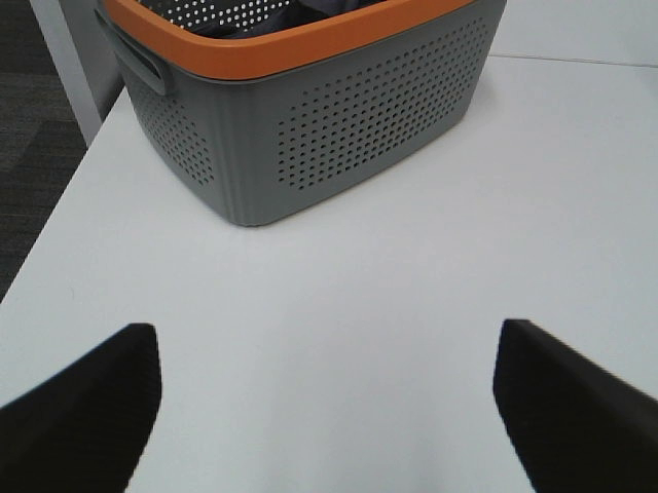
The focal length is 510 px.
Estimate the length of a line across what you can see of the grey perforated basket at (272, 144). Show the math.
Real size ≈ 34.9 cm
Opposite edges: (137, 115), (465, 111)
Apparent size = √((465 − 137)² + (115 − 111)²) = 328 px
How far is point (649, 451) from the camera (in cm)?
6.9
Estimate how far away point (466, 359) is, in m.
0.393
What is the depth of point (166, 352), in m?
0.387
